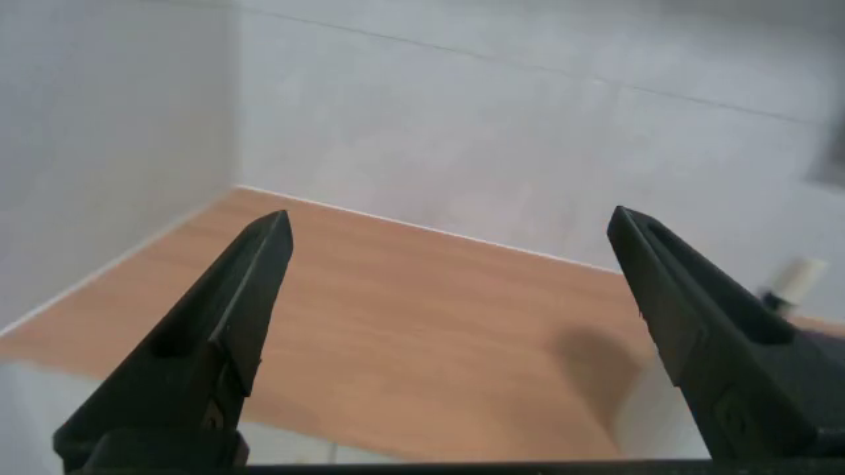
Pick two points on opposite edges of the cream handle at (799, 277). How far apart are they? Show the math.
True size ≈ 7.2 cm
Edges: (786, 267), (811, 288)
Size in the image = √((811 − 786)² + (288 − 267)²) = 33 px
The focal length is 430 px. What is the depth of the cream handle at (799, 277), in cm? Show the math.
Distance = focal length × true size ÷ size in the image = 430 × 7.2 ÷ 33 = 93.8 cm
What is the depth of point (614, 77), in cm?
81.4
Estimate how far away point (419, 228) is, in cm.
102.1
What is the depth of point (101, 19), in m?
0.585
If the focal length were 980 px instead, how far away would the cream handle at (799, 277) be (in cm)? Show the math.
Distance = focal length × true size ÷ size in the image = 980 × 7.2 ÷ 33 = 213.8 cm
